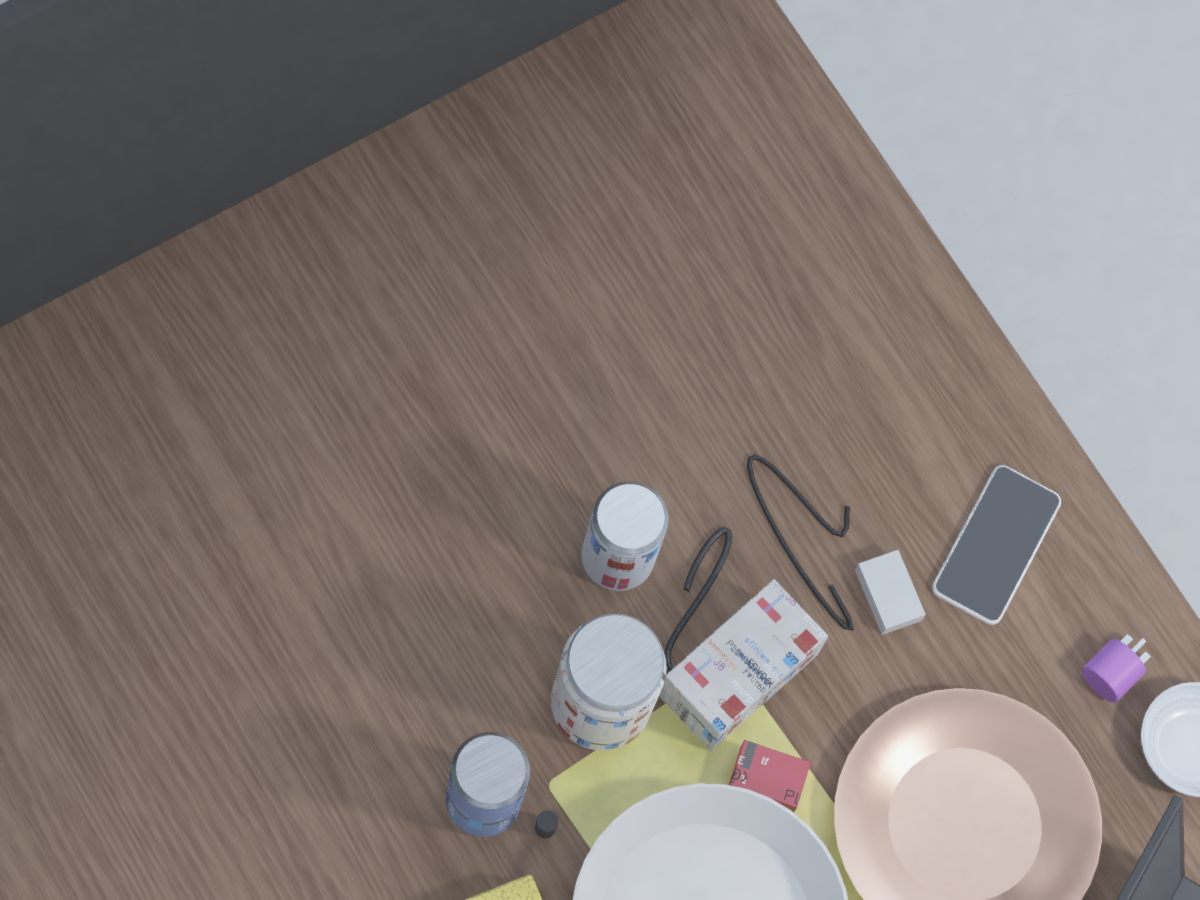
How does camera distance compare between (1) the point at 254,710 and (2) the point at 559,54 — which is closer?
(1) the point at 254,710

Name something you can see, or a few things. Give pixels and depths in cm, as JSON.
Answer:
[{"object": "box", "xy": [770, 773], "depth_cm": 271.0}, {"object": "cap", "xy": [546, 824], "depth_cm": 267.4}]

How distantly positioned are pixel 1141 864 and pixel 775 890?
33.2cm

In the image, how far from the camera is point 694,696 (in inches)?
105.64

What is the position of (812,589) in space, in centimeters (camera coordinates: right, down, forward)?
(19.1, 12.5, 278.9)

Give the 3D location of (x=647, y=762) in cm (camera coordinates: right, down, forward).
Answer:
(4.2, 27.5, 272.9)

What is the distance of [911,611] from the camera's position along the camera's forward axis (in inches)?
109.21

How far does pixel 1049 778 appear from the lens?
9.009 ft

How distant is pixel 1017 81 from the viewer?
3.654m

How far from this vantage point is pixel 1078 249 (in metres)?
3.592

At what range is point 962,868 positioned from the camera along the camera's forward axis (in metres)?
2.719

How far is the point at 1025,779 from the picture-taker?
108.25 inches

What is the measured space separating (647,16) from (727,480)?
469mm

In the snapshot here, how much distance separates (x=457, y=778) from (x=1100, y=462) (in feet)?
3.866

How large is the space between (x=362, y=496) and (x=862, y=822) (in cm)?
53.0

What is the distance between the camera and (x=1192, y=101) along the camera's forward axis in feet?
12.027

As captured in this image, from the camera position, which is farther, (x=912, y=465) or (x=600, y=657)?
(x=912, y=465)
